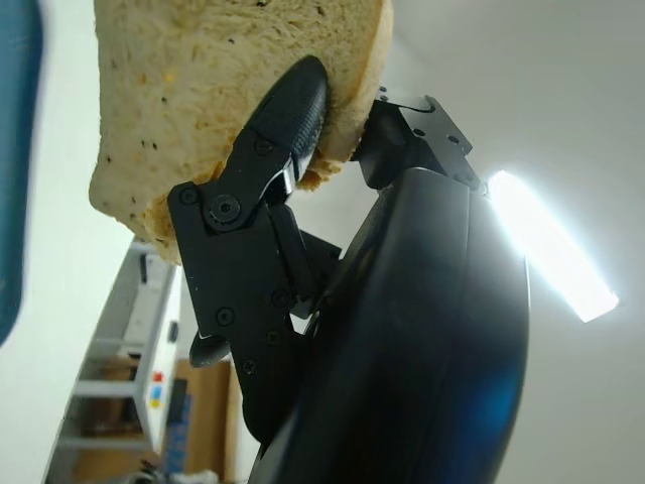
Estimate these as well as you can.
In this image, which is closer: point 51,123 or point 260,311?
Point 260,311.
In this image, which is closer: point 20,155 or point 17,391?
Point 20,155.
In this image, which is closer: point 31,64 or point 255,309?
Point 255,309.
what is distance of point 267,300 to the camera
Approximately 76 millimeters.
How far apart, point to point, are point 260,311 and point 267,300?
Approximately 3 millimeters.
